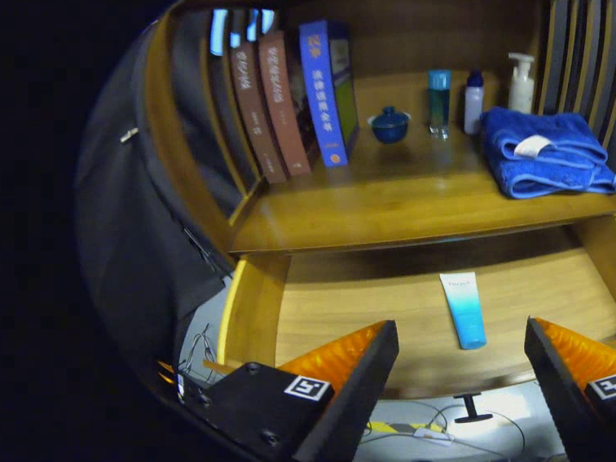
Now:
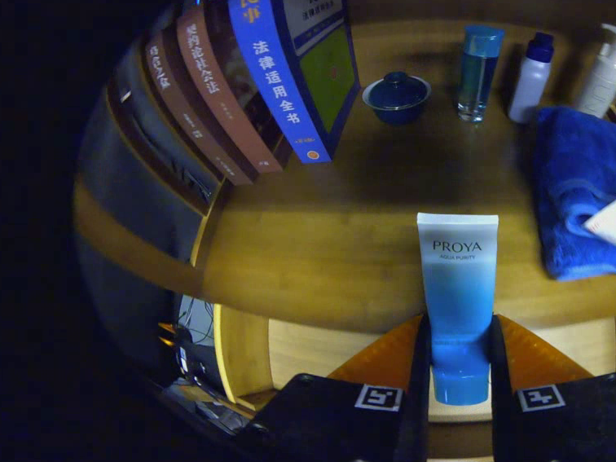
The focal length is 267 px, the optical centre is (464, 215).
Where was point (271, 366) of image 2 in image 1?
[279, 343]
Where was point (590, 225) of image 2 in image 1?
[517, 150]
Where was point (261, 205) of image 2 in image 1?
[295, 189]
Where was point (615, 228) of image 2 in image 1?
[532, 146]
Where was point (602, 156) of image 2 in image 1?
[520, 124]
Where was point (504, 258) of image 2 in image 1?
[474, 192]
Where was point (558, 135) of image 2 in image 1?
[489, 117]
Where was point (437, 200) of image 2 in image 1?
[425, 173]
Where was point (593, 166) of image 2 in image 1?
[514, 127]
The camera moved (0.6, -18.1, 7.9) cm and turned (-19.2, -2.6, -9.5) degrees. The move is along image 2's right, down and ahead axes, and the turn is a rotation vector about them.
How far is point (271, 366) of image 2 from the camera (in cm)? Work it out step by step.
Match in image 1: (279, 343)
Lens distortion: too large to triangulate
Depth by eye ≈ 23.7 cm
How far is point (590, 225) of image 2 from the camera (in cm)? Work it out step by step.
Match in image 1: (517, 150)
Lens distortion: too large to triangulate
Depth by eye ≈ 18.4 cm
